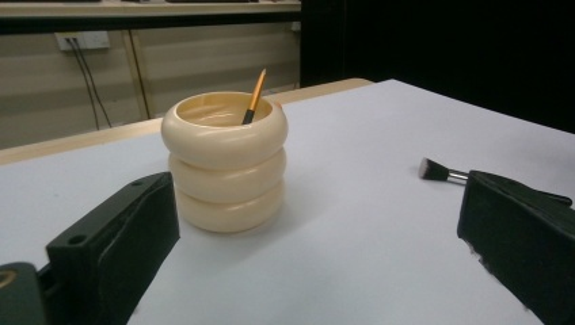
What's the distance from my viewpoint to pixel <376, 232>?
10 in.
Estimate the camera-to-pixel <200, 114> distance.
11 in.
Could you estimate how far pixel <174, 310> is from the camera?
8 in.
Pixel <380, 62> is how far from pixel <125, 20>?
41 in.
